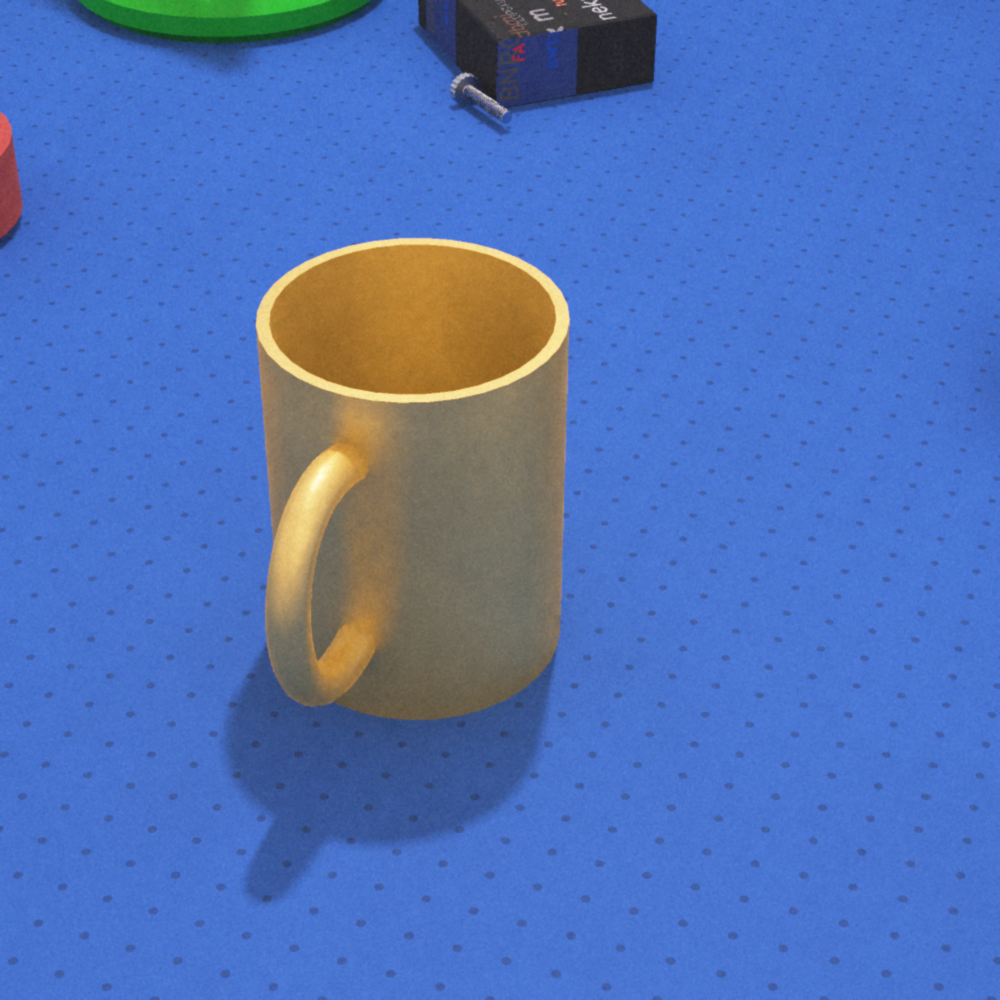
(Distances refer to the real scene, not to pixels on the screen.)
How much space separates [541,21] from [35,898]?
16.89 inches

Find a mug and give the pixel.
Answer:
(413, 476)

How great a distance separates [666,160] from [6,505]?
0.29m

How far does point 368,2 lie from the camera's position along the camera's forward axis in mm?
838

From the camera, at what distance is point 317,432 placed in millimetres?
452

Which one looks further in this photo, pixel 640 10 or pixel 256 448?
pixel 640 10

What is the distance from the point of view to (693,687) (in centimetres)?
50.5

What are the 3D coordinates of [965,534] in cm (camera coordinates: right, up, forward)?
(12.8, -0.9, 55.6)

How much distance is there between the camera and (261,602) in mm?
531

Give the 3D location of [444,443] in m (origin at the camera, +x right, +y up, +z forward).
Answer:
(-0.012, 0.012, 0.447)

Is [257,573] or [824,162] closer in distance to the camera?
[257,573]

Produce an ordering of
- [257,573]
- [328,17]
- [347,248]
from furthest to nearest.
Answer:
[328,17] > [257,573] > [347,248]

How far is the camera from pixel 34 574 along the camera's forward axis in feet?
1.77

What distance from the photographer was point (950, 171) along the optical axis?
727 millimetres

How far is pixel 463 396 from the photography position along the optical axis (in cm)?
44.1

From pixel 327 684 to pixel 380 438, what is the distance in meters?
0.06

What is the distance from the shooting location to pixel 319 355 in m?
0.50

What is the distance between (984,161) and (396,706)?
35.8cm
